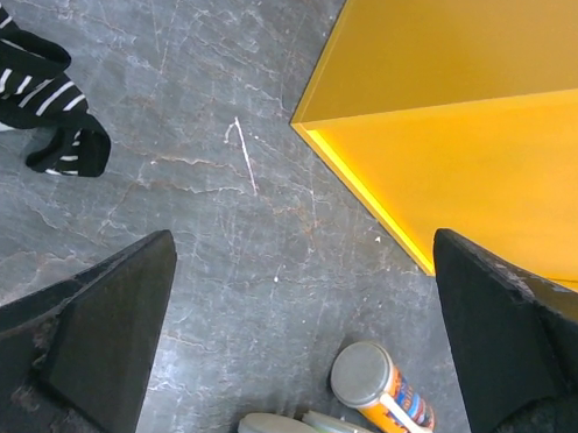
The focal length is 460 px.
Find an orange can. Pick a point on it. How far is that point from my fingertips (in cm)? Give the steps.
Where the fingertips would meet: pixel (301, 238), depth ≈ 14.9 cm
Orange can: pixel (367, 381), depth ≈ 44.0 cm
Forward = object depth − fingertip depth = 44.0 − 14.9 = 29.1 cm
Right of the fingertips ≈ 6.0 cm
Down from the fingertips ≈ 17.7 cm
Straight-line distance = √(forward² + right² + down²) = √(29.1² + 6.0² + 17.7²) = 34.6 cm
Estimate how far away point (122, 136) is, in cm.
30.3
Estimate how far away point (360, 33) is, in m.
0.452
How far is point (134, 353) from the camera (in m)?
0.115
